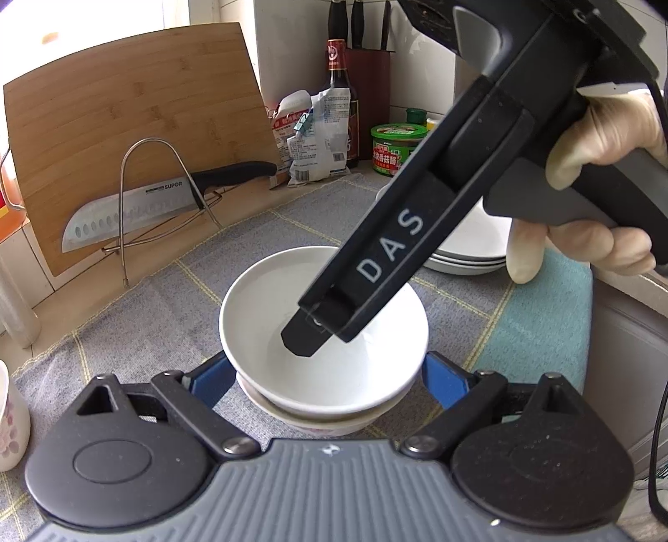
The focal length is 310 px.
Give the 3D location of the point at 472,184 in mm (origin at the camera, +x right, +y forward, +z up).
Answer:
(31, 61, 21)

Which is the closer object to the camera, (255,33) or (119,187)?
(119,187)

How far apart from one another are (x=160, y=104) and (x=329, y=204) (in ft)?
0.890

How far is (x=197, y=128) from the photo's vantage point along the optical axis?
33.8 cm

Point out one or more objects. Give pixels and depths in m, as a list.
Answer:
- white bowl (267, 317): 0.170 m
- desk (137, 317): 0.269 m
- cutting board (129, 112): 0.270 m

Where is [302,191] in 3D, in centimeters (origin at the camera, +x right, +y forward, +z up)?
(-4.4, 47.2, 13.8)

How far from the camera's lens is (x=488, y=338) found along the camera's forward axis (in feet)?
0.775

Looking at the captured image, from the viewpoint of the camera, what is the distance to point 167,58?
0.924ft

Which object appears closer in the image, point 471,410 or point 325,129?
point 471,410

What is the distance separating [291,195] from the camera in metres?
0.466

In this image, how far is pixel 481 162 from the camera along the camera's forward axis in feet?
0.197

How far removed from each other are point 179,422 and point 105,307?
298 mm

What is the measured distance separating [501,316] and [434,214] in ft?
0.780

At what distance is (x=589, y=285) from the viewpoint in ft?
0.910

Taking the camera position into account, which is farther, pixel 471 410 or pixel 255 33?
pixel 255 33

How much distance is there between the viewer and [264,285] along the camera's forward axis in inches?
6.77

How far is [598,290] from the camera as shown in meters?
0.347

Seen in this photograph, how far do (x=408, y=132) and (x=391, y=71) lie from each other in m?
0.191
